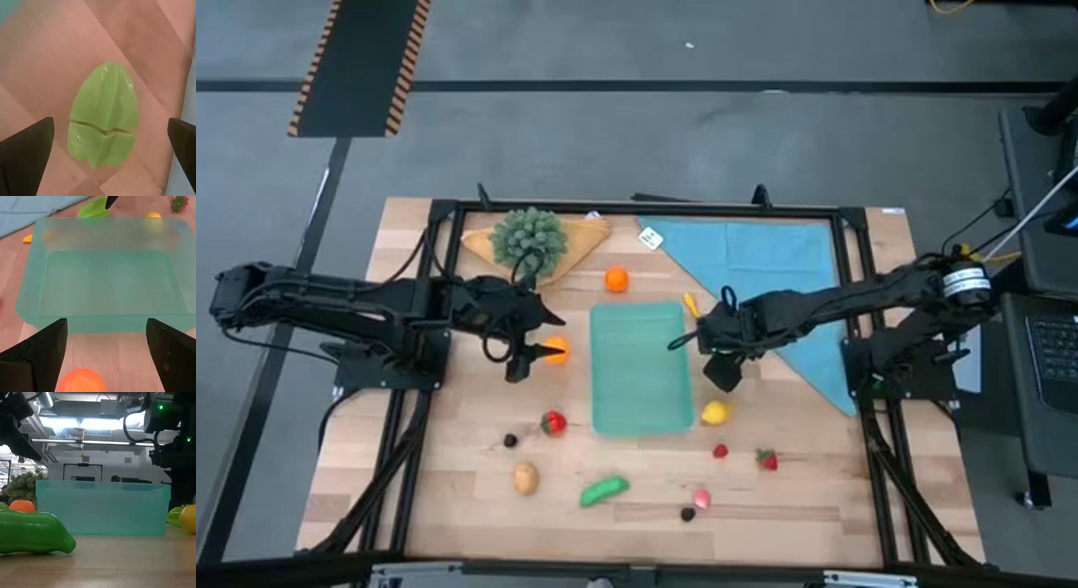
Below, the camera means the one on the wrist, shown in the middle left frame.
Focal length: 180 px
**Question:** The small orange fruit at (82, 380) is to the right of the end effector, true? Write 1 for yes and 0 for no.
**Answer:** 0

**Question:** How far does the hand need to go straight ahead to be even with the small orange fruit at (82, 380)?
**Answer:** Around 4.6 cm forward.

